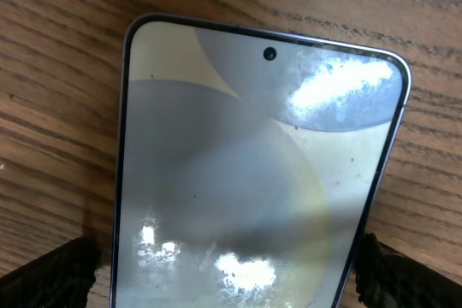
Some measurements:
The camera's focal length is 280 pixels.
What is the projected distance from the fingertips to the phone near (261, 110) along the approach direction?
11 millimeters
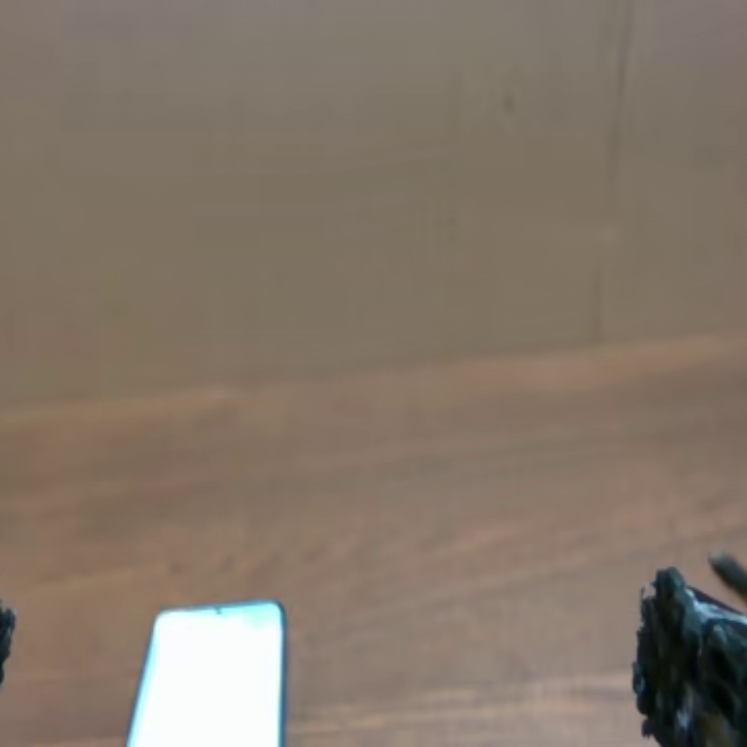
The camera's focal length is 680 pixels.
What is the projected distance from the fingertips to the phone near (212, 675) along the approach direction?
175 millimeters
